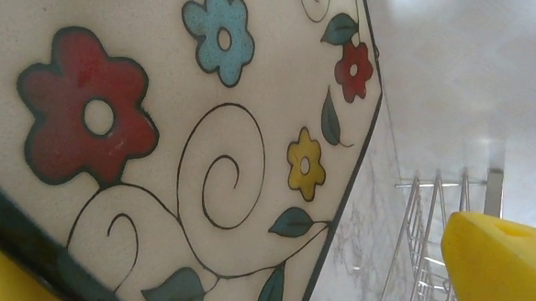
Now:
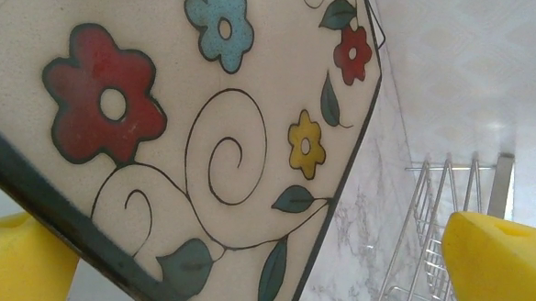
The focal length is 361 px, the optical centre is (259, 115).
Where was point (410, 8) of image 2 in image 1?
[403, 23]
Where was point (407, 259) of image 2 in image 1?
[397, 279]
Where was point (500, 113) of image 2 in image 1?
[490, 128]
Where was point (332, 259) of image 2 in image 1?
[328, 278]
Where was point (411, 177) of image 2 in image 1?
[400, 194]
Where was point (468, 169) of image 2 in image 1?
[457, 185]
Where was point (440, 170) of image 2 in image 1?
[429, 186]
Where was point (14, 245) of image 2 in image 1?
on the gripper
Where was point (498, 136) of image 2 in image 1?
[488, 151]
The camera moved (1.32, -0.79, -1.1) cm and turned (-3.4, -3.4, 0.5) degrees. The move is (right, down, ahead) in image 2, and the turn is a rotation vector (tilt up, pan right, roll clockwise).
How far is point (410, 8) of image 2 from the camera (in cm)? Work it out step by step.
In image 1: (403, 23)
Lens distortion: small
With the camera's turn undone = (403, 23) rotated by (3.4, 3.4, -0.5) degrees = (430, -4)
Shift in x = 430 - 410 = 20 px
Pixels from centre = 430 - 259 = 171 px
Depth = (focal length × move right - pixels from centre × move ahead) / shift = (361 × 1.32 - 171 × (-1.1)) / 20 = (476.52 - (-188.1)) / 20 = 664.62 / 20 = 33.2 cm
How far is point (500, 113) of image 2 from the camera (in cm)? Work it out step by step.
In image 1: (490, 128)
Lens distortion: small
With the camera's turn undone = (490, 128) rotated by (3.4, 3.4, -0.5) degrees = (521, 104)
Shift in x = 521 - 500 = 21 px
Pixels from centre = 521 - 259 = 262 px
Depth = (focal length × move right - pixels from centre × move ahead) / shift = (361 × 1.32 - 262 × (-1.1)) / 21 = (476.52 - (-288.2)) / 21 = 764.72 / 21 = 36.4 cm
